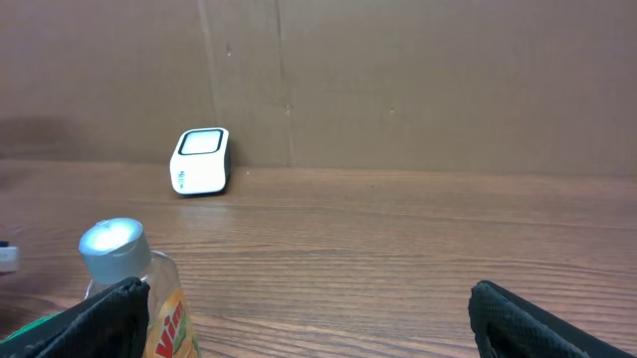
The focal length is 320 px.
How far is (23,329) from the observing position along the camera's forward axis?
0.317 meters

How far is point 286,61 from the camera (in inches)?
22.65

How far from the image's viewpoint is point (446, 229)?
441 millimetres

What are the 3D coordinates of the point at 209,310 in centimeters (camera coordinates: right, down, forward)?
(-10.9, 13.7, 33.0)

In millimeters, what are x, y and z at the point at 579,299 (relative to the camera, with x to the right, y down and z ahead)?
(264, 122, 320)

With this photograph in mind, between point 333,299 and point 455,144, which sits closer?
point 333,299

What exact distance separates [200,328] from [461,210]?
1.260 feet

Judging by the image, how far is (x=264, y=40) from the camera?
567 mm

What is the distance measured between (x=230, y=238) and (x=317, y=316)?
181 millimetres

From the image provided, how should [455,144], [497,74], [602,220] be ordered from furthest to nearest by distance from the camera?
[455,144], [497,74], [602,220]

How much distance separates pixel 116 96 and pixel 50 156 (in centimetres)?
26.8

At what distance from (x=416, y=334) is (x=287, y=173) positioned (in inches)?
15.68

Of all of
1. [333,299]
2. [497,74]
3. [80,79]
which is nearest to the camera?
[333,299]

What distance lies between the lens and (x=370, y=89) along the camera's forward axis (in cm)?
57.1

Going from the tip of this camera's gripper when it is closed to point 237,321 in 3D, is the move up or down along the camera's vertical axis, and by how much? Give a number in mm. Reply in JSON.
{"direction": "down", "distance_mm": 107}

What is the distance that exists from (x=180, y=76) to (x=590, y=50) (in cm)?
69.5

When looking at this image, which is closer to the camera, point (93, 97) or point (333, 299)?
point (333, 299)

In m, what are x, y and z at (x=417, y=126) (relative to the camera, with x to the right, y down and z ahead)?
(0.184, -0.092, 0.584)

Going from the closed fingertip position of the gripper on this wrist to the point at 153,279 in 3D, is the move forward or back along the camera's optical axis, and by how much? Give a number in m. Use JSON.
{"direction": "forward", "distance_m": 0.091}

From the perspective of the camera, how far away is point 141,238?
180 mm

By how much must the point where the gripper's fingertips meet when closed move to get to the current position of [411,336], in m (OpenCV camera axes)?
(0.087, 0.110, 0.197)

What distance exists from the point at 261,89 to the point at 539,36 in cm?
46.5

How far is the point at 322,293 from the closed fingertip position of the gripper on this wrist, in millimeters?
265

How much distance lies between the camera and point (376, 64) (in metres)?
0.551

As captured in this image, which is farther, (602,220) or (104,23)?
(104,23)

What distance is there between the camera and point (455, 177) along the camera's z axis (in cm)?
58.6

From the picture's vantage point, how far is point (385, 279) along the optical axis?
1.177 feet
